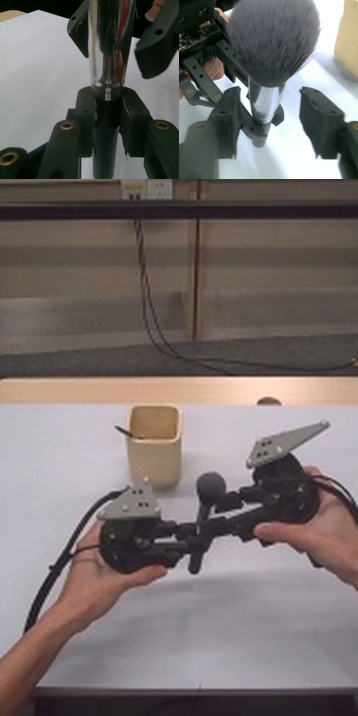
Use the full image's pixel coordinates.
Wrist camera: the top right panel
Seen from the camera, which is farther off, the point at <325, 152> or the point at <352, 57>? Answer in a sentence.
I'd go with the point at <352, 57>.
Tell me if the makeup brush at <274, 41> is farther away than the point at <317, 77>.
no
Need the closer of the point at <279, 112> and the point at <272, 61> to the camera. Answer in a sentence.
The point at <272, 61> is the nearer one.
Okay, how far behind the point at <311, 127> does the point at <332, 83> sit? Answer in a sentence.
That's about 17.4 cm.
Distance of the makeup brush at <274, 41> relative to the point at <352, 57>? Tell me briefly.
Just about 21.4 cm.
